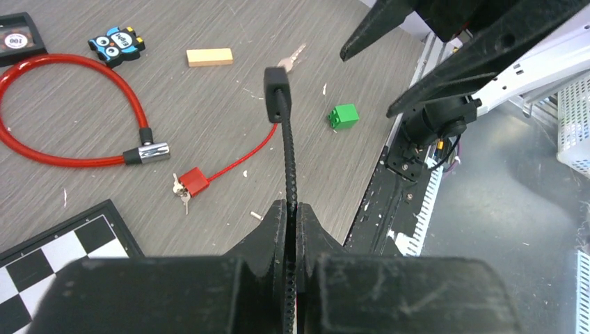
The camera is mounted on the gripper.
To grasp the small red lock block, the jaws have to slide left.
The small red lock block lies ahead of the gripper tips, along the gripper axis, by 18.1 centimetres.
